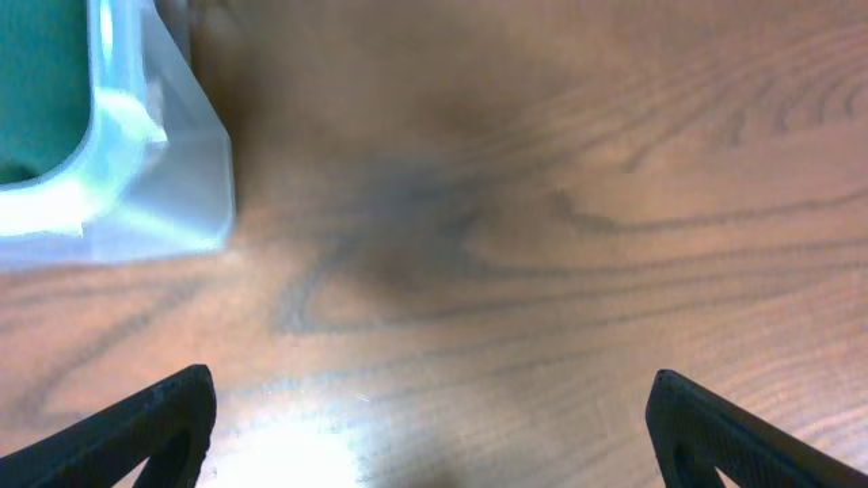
In the tool frame, the dark green garment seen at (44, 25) is offset from the fingertips by 12 cm to the left, 8 cm up and 8 cm forward.
